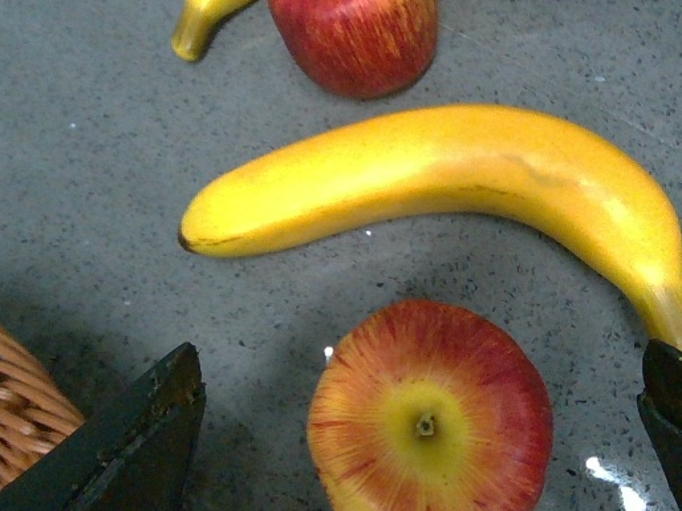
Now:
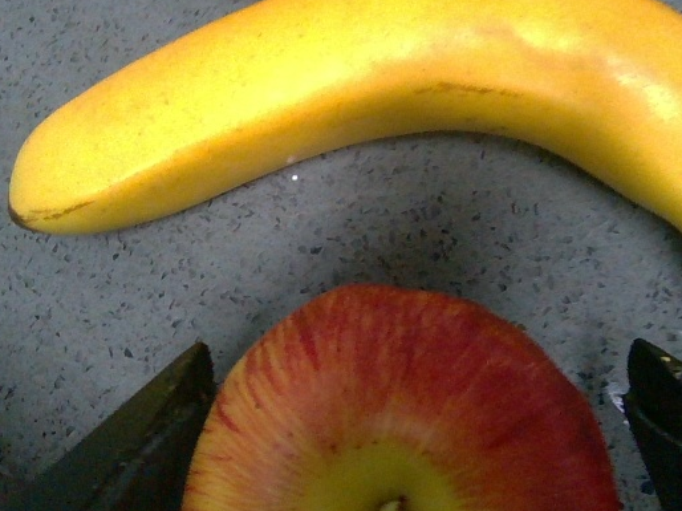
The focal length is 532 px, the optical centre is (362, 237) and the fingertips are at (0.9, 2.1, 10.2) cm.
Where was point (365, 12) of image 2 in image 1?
[433, 137]
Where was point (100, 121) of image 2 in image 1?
[255, 185]
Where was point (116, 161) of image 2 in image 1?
[263, 211]
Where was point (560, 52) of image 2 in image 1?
[551, 174]
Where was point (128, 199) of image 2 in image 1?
[264, 238]
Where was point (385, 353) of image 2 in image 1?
[431, 333]
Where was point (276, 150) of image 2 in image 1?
[362, 215]
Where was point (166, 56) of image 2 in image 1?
[301, 148]
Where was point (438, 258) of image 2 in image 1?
[464, 297]
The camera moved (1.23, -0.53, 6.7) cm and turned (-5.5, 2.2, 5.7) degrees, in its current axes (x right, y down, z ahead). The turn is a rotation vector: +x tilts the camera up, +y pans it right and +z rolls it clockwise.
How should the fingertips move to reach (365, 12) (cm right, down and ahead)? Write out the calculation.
In image 1: (433, 137)
Lens distortion: small
Corrected for the turn = (433, 137) rotated by (5.5, -2.2, -5.7) degrees = (401, 78)
Parallax in y = 78 - 12 = 66 px
Pixels from centre = 78 - 237 = -159 px
Depth = (focal length * move down - pixels from centre * move ahead) / parallax = (532 * (-0.53) - (-159) * 6.7) / 66 = (-281.96 - (-1065.3)) / 66 = 783.34 / 66 = 11.9 cm
Right of the camera = (x - centre x) * depth / focal length = (365 - 362) * 11.9 / 532 = 0.1 cm
Down from the camera = (y - centre y) * depth / focal length = (12 - 237) * 11.9 / 532 = -5.0 cm
Offset = (right, down, depth) - fingertips = (0.1, -5.0, 11.9) - (0.9, 2.1, 10.2) = (-0.8, -7.1, 1.7) cm
Would the fingertips close on that exact spot? no
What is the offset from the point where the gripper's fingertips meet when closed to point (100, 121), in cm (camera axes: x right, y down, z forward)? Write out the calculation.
In image 1: (255, 185)
Lens distortion: small
Corrected for the turn = (255, 185) rotated by (5.5, -2.2, -5.7) degrees = (225, 144)
Parallax in x = 225 - 100 = 125 px
Pixels from centre = 225 - 362 = -137 px
Depth = (focal length * move right - pixels from centre * move ahead) / parallax = (532 * 1.23 - (-137) * 6.7) / 125 = (654.36 - (-917.9)) / 125 = 1572.26 / 125 = 12.6 cm
Right of the camera = (x - centre x) * depth / focal length = (100 - 362) * 12.6 / 532 = -6.2 cm
Down from the camera = (y - centre y) * depth / focal length = (121 - 237) * 12.6 / 532 = -2.7 cm
Offset = (right, down, depth) - fingertips = (-6.2, -2.7, 12.6) - (0.9, 2.1, 10.2) = (-7.1, -4.8, 2.4) cm
Would the fingertips close on that exact spot? no
